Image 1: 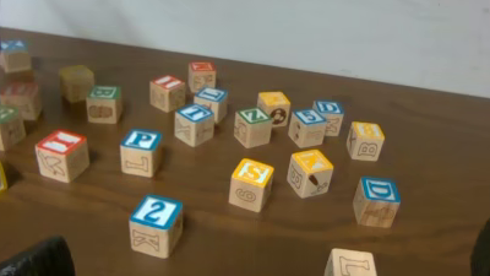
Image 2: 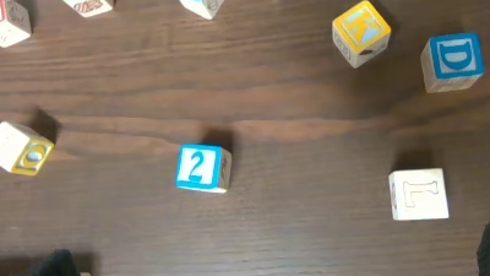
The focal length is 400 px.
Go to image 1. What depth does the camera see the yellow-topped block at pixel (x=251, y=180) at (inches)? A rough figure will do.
About 13 inches from the camera.

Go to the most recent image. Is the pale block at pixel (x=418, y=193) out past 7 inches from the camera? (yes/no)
yes

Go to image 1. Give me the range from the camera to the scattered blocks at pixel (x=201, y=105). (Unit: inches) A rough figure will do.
The scattered blocks at pixel (x=201, y=105) sits about 17 inches away.

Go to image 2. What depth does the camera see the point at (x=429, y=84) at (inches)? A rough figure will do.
It's 11 inches away.

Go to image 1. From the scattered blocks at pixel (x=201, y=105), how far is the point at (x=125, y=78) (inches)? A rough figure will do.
Just about 6 inches.

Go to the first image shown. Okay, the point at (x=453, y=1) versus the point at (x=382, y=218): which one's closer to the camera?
The point at (x=382, y=218) sits closer.

